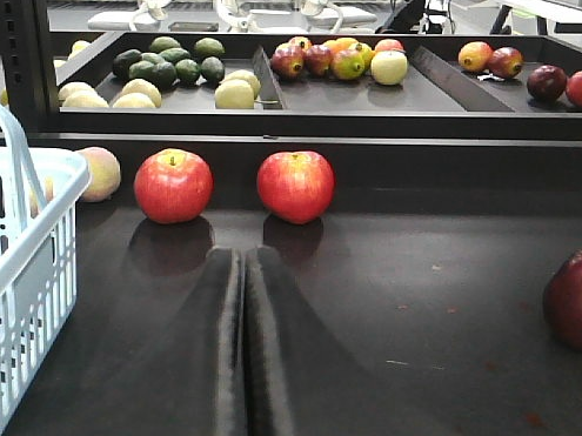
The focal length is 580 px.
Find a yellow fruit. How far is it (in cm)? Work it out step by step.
Pixel: (105, 168)
Edge pixels: (97, 147), (101, 200)
Apparent size = sqrt((101 - 97)^2 + (200 - 147)^2) = 53 px
Real size: about 7.2 cm
Depth = focal length * real size / apparent size = 580 * 7.2 / 53 = 78.8 cm
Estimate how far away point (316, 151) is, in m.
0.82
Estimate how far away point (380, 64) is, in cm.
131.8
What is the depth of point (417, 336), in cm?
53.3
